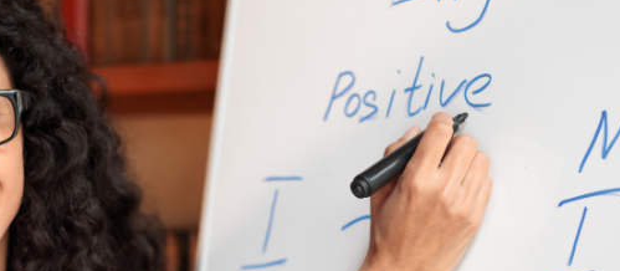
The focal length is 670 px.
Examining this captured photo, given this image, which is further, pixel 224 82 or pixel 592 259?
pixel 224 82

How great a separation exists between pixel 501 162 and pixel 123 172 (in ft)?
1.91

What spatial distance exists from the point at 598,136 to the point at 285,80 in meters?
0.31

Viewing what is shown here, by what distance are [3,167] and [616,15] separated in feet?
2.02

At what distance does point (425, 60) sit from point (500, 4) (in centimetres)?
8

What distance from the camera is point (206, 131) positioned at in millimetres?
1402

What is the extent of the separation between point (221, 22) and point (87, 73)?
25 cm

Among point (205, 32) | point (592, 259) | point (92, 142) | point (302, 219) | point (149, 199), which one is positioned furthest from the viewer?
point (149, 199)

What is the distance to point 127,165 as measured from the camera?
102 cm

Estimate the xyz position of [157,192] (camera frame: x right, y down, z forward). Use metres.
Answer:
(-0.32, 0.12, 1.38)

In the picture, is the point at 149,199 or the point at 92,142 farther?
the point at 149,199

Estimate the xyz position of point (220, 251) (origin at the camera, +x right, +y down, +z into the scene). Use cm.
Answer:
(-10, 13, 74)

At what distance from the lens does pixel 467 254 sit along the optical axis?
1.94 feet

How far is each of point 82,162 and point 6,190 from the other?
0.44ft

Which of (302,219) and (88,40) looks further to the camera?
(88,40)

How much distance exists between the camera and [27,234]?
0.84 metres

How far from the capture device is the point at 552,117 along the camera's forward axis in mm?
575

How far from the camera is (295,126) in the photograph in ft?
2.30

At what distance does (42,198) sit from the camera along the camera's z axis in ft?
2.74

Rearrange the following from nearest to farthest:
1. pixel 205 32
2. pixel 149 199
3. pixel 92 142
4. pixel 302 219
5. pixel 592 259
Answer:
pixel 592 259 → pixel 302 219 → pixel 92 142 → pixel 205 32 → pixel 149 199

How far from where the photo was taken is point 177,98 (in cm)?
122

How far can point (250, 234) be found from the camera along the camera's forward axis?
2.36 feet

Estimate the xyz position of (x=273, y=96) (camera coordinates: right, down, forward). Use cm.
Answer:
(-4, -4, 73)
